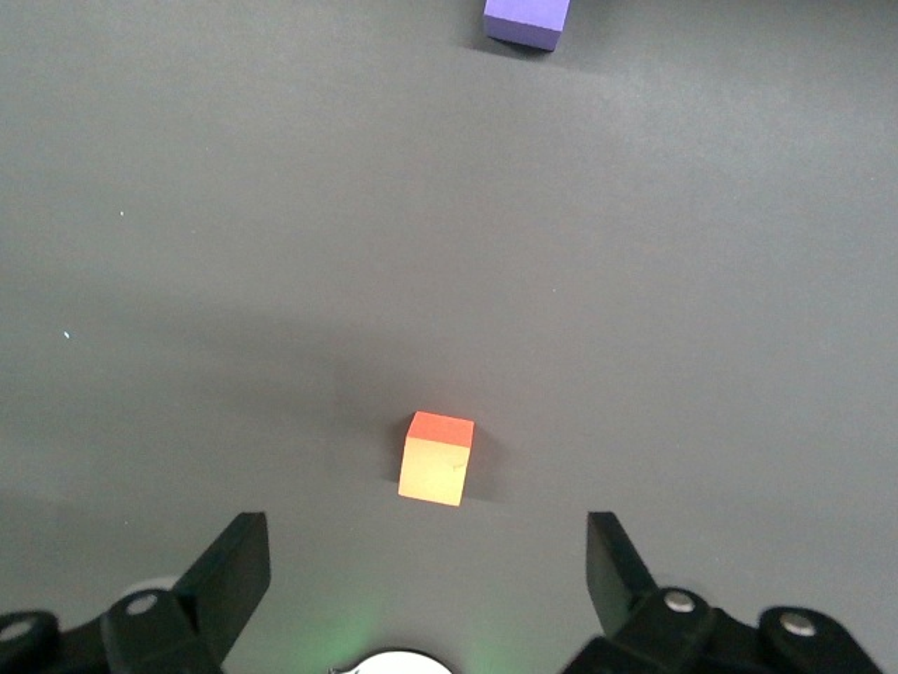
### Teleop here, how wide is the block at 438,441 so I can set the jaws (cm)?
About 5.8 cm, judging by the image.

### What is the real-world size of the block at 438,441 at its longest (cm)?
It comes to about 8.3 cm.

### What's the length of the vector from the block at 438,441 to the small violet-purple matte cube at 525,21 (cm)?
Best guess: 35.2 cm.

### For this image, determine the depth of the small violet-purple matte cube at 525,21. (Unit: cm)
40.6 cm, roughly.

